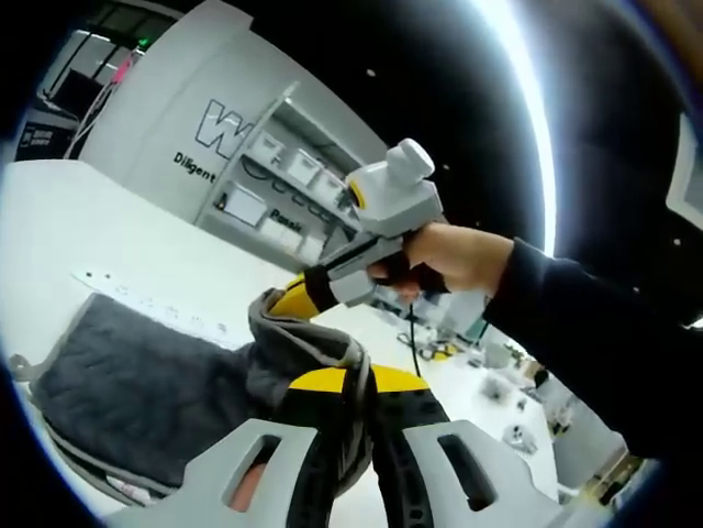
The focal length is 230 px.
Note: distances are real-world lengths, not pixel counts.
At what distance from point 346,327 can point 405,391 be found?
0.644 meters

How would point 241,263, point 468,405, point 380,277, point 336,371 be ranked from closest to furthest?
point 336,371
point 380,277
point 468,405
point 241,263

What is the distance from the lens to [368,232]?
241mm

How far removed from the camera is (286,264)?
2.791 m

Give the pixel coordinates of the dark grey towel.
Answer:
(143, 385)

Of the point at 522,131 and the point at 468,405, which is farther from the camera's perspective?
the point at 522,131

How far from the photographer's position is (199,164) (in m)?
1.838

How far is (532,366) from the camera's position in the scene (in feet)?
8.247

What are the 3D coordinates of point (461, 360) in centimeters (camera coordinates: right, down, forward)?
(61.3, 55.8, 115.9)

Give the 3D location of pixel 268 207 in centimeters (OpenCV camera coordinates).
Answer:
(-98.7, -63.3, 247.8)

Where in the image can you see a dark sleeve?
[593,341]

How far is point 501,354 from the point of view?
2196 mm

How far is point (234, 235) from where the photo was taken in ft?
7.493

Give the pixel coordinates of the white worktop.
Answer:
(77, 231)

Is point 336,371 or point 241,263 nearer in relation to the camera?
point 336,371

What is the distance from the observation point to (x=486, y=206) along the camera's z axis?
3.350 meters

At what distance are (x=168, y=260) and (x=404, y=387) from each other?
1.628 ft

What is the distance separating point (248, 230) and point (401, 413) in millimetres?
2135

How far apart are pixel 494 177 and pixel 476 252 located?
320.7 cm

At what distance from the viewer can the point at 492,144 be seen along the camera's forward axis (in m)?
2.104
